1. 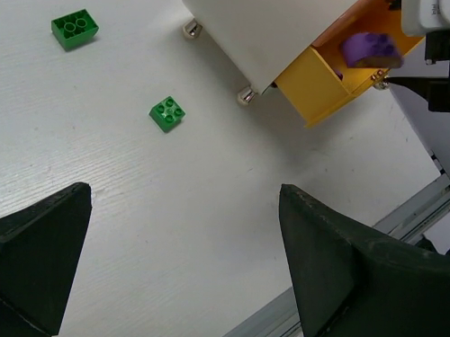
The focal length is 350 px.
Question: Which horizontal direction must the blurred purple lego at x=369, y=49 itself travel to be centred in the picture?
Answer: left

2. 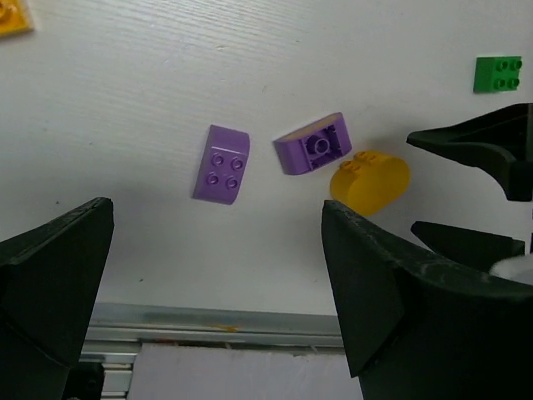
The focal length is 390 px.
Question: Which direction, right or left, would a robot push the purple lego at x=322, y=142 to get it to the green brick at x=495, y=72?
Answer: right

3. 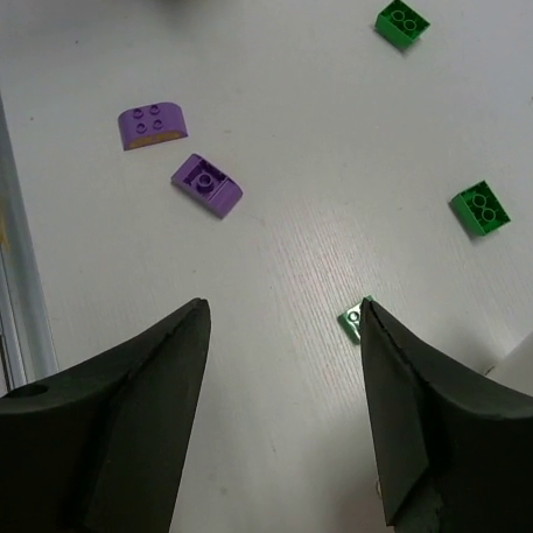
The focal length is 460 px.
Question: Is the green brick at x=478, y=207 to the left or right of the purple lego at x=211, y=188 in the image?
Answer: right

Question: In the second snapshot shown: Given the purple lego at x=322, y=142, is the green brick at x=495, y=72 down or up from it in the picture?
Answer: up

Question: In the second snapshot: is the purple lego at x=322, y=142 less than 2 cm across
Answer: no

